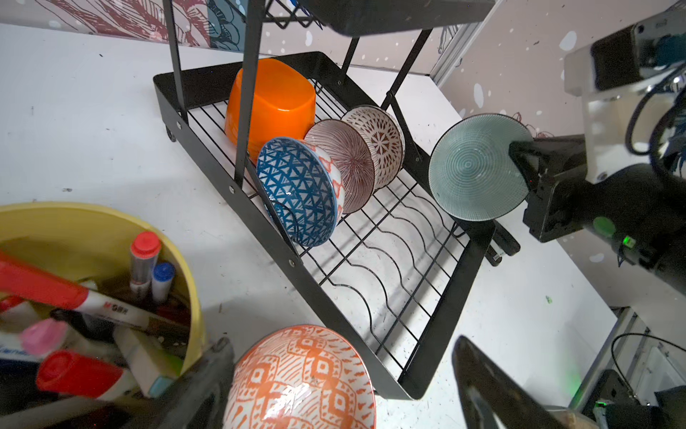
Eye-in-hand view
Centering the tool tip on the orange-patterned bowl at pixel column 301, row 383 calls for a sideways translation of 1.3in to the left.
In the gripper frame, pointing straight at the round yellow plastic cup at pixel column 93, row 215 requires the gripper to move up.
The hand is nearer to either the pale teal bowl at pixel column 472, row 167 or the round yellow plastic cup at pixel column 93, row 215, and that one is the round yellow plastic cup.
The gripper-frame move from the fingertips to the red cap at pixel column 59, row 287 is 4.7in to the left, 0.5in up and 0.7in forward.
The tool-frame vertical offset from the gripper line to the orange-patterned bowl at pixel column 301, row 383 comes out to 5.3in down.
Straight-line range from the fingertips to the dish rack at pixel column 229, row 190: 8.7in.
